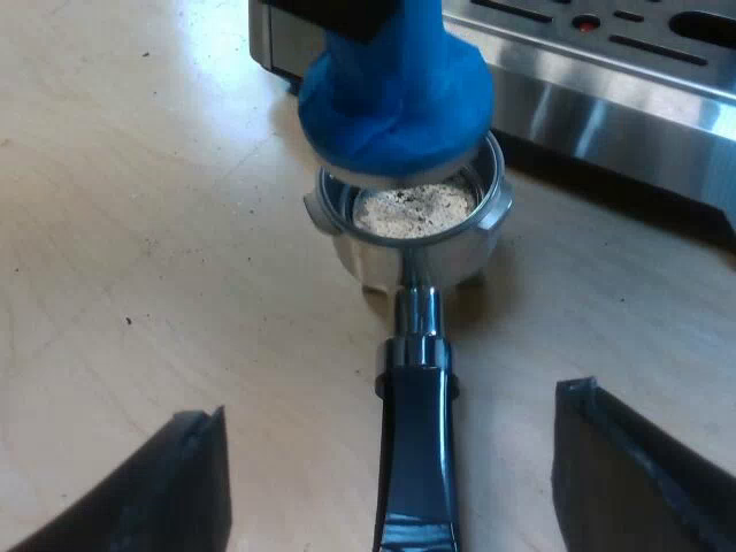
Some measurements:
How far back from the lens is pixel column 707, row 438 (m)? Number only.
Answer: 0.221
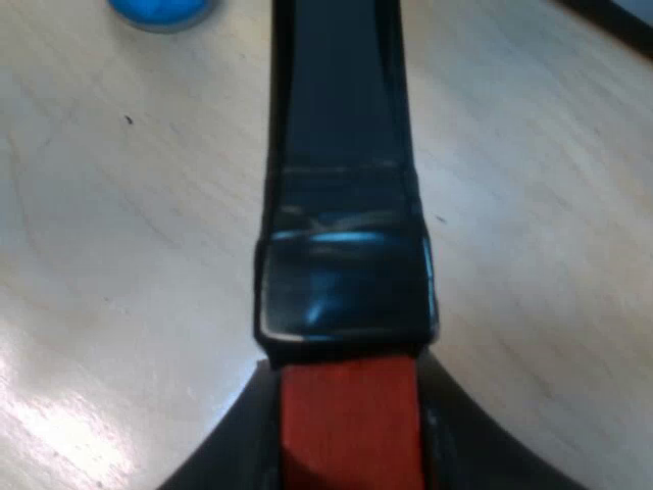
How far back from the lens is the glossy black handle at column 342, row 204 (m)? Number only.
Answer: 0.090
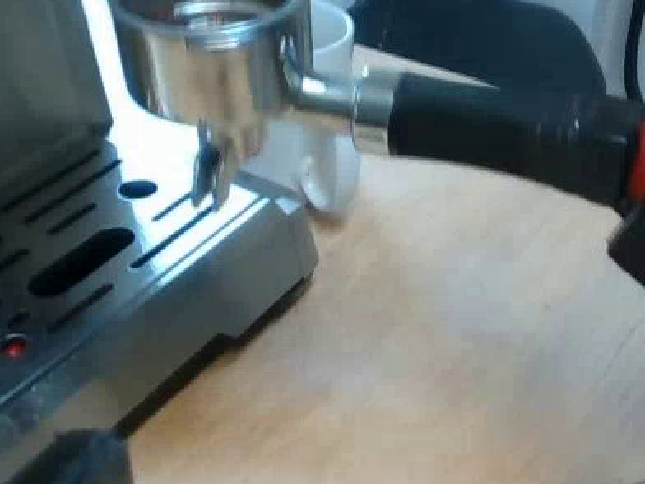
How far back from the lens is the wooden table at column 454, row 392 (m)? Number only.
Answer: 0.452
